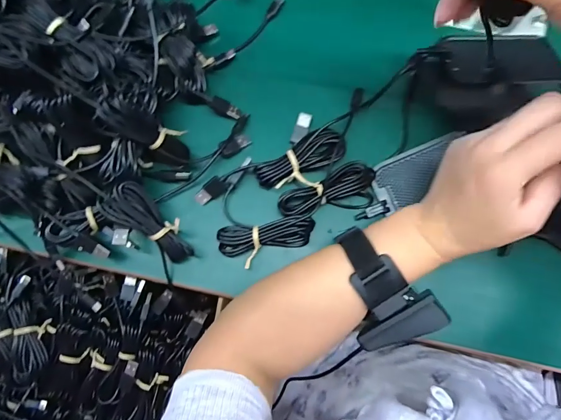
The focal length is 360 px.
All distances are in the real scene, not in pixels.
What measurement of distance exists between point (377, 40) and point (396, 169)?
17.8 cm

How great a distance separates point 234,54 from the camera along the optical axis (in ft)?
1.24

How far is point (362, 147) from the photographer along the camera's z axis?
35.7cm

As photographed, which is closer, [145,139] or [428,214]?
[428,214]

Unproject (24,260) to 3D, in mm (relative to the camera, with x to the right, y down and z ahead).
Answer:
(-293, 57, 406)

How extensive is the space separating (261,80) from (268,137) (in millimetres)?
61

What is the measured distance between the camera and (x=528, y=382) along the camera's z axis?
17.20 inches

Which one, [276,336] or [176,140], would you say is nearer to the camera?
[276,336]

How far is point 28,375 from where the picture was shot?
38.5 centimetres

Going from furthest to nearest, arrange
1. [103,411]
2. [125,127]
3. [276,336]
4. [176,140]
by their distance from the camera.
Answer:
[103,411], [176,140], [125,127], [276,336]

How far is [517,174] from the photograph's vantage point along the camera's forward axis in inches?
8.67

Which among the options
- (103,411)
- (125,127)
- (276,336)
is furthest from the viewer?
(103,411)

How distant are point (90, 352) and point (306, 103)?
0.37m

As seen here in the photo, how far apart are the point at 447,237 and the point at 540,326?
0.34m

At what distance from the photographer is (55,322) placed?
389 mm

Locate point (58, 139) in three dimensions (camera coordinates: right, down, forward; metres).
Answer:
(-0.195, -0.062, 0.317)

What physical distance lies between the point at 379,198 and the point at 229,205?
0.467 ft

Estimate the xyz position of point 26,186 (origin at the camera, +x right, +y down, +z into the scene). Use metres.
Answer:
(-0.212, -0.020, 0.298)

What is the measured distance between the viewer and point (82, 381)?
377 millimetres

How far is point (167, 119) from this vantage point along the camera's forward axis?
0.37 m

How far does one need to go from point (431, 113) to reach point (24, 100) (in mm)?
377

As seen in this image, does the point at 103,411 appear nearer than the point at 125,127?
No

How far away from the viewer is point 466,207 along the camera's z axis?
0.790 feet
